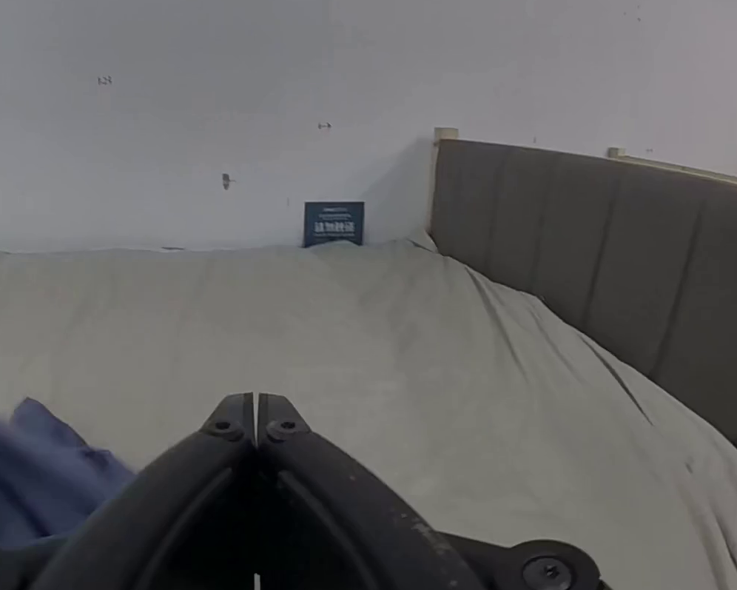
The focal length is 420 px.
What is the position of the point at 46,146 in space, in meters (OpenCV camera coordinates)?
(-0.870, -0.385, 0.856)

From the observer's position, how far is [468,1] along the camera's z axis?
1.09 metres

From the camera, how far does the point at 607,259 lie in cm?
59.8

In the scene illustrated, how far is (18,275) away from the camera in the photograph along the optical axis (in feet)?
2.33

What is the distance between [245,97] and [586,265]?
910 millimetres

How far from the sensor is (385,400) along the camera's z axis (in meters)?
0.53

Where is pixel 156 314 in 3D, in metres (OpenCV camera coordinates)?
(-0.359, 0.044, 0.660)

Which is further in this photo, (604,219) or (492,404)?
(604,219)

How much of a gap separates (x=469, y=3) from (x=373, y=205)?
72.4 cm

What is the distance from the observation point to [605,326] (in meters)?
0.60

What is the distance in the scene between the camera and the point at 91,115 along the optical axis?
87.3 centimetres

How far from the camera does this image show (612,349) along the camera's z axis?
58.8cm

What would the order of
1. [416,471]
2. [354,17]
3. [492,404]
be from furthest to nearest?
[354,17] → [492,404] → [416,471]

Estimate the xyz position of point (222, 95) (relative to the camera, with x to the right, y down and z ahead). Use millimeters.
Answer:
(-376, -527, 979)

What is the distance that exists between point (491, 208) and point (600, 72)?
1.02 meters

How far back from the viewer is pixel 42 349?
0.49 metres

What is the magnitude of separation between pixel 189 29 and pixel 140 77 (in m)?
0.19

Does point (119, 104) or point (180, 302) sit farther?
point (119, 104)

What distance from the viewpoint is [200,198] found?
106.2cm

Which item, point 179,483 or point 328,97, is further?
point 328,97

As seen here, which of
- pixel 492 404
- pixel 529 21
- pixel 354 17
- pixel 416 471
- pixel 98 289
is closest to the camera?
pixel 416 471

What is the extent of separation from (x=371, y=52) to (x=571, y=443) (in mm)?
1071

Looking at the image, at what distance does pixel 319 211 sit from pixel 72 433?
3.067ft
